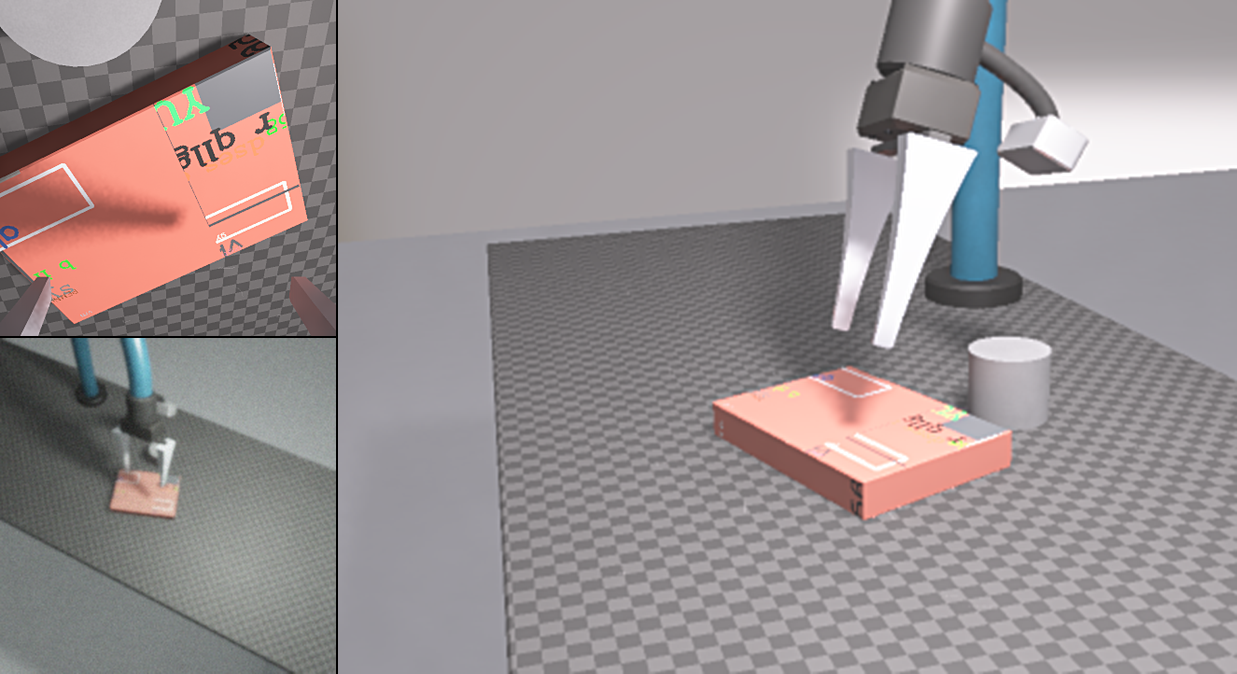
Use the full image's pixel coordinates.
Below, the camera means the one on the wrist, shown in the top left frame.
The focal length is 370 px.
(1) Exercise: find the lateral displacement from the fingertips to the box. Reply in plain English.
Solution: About 1.0 centimeters to the left, I think.
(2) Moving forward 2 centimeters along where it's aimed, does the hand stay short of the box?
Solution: Yep
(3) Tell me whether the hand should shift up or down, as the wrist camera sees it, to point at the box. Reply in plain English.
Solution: Up.
